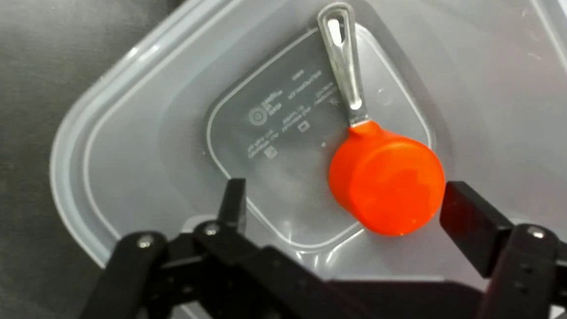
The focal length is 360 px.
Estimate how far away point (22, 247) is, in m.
0.210
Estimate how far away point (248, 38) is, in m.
0.193
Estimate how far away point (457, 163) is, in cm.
22.3
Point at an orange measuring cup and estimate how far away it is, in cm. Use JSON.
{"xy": [392, 187], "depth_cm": 18.0}
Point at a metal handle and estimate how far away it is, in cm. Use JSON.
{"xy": [345, 65], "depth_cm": 19.8}
